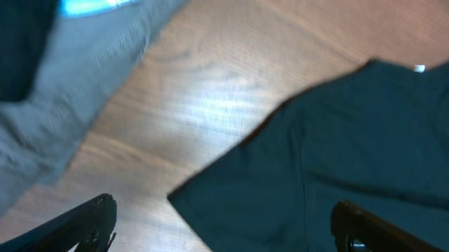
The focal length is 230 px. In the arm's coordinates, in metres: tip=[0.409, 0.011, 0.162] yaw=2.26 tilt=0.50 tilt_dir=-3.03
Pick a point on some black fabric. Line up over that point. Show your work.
Black fabric: pixel (27, 15)
Going straight down, the gripper lands at: (181, 150)
Gap right in the image ≈ -0.106 m
Gap up in the image ≈ 0.102 m
Image right, in the arm's axes = (cos(yaw), sin(yaw)) = (cos(2.26), sin(2.26)) = (-0.636, 0.772)
Image up, in the arm's axes = (-sin(yaw), cos(yaw)) = (-0.772, -0.636)
Move = gap right × image right + gap up × image up = -0.106 × (-0.636, 0.772) + 0.102 × (-0.772, -0.636) = (-0.011, -0.147) m
New position = tip + move = (0.409, 0.011) + (-0.011, -0.147) = (0.398, -0.136) m
Length of the move = √((-0.011)² + (-0.147)²) = 0.147 m
Lined up already (within 0.02 m)? 0.147 ≥ 0.02, so no
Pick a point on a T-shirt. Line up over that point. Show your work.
T-shirt: pixel (349, 144)
Going straight down, the gripper lands at: (181, 150)
Gap right in the image ≈ 0.234 m
Gap up in the image ≈ 0.001 m
Image right, in the arm's axes = (cos(yaw), sin(yaw)) = (cos(2.26), sin(2.26)) = (-0.636, 0.772)
Image up, in the arm's axes = (-sin(yaw), cos(yaw)) = (-0.772, -0.636)
Move = gap right × image right + gap up × image up = 0.234 × (-0.636, 0.772) + 0.001 × (-0.772, -0.636) = (-0.150, 0.180) m
New position = tip + move = (0.409, 0.011) + (-0.150, 0.180) = (0.259, 0.191) m
Length of the move = √((-0.150)² + 0.180²) = 0.234 m
Lined up already (within 0.02 m)? 0.234 ≥ 0.02, so no
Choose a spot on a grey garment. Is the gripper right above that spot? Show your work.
Grey garment: pixel (99, 43)
Going straight down, the gripper lands at: (181, 150)
Gap right in the image ≈ -0.071 m
Gap up in the image ≈ 0.096 m
Image right, in the arm's axes = (cos(yaw), sin(yaw)) = (cos(2.26), sin(2.26)) = (-0.636, 0.772)
Image up, in the arm's axes = (-sin(yaw), cos(yaw)) = (-0.772, -0.636)
Move = gap right × image right + gap up × image up = -0.071 × (-0.636, 0.772) + 0.096 × (-0.772, -0.636) = (-0.029, -0.116) m
New position = tip + move = (0.409, 0.011) + (-0.029, -0.116) = (0.380, -0.105) m
Length of the move = √((-0.029)² + (-0.116)²) = 0.120 m
Lined up (within 0.02 m)? 0.120 ≥ 0.02, so no
